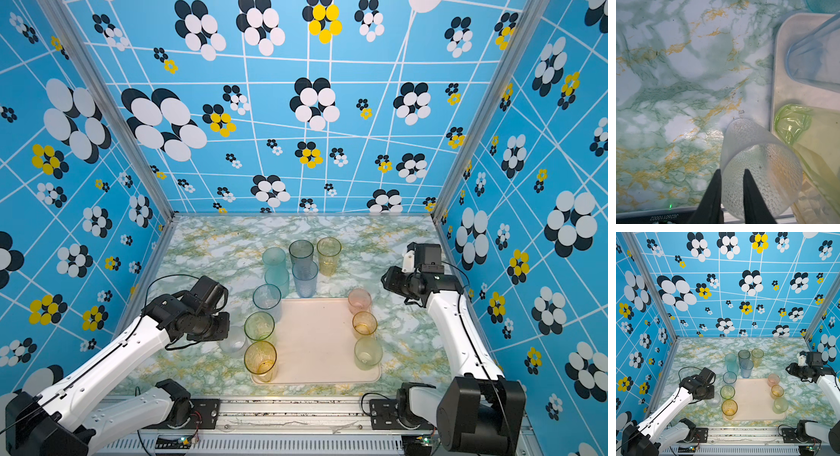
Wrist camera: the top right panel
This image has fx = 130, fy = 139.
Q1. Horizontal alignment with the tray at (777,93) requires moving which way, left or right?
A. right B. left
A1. A.

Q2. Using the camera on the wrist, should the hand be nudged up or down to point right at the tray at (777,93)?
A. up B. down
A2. A.

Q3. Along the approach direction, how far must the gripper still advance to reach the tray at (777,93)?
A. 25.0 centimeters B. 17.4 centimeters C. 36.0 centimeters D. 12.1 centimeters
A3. D.

